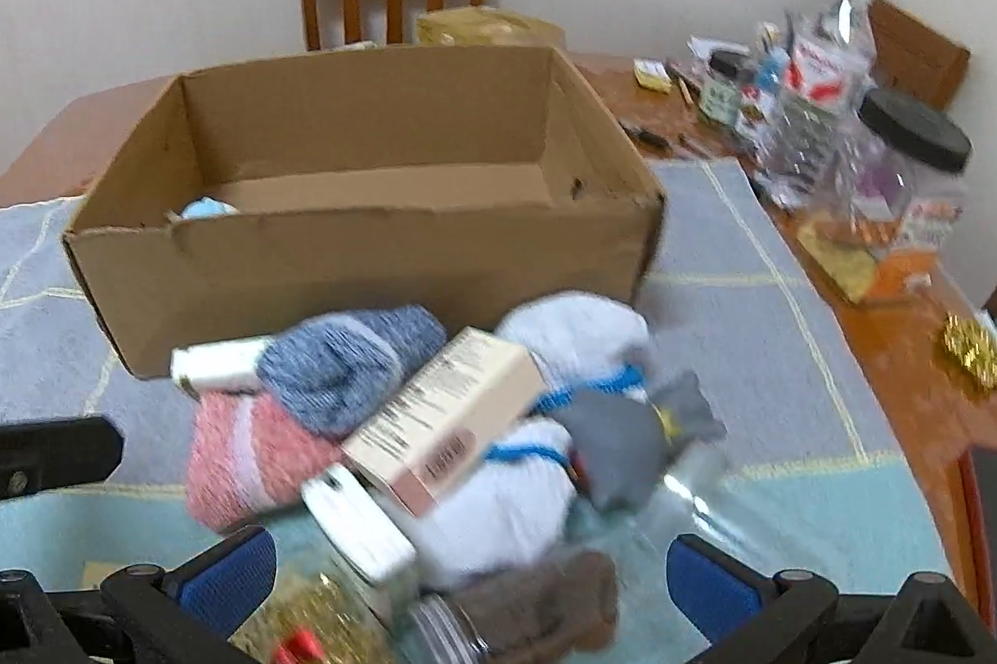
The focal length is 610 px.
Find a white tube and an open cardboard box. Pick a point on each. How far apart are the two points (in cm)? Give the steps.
White tube: pixel (221, 362), depth: about 27.2 cm
Open cardboard box: pixel (364, 276), depth: about 27.4 cm
Difference in the image plane: about 8.0 cm
Depth difference = 27.4 - 27.2 = 0.2 cm
Distance = sqrt(difference in the image plane^2 + depth difference^2) = sqrt(8.0^2 + 0.2^2) = 8.0 cm
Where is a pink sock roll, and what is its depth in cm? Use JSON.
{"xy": [241, 456], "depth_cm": 24.9}
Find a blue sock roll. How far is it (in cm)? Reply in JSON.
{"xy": [339, 366], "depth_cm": 23.6}
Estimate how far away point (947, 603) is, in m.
0.068
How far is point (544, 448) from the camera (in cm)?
23.8
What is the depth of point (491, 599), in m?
0.206
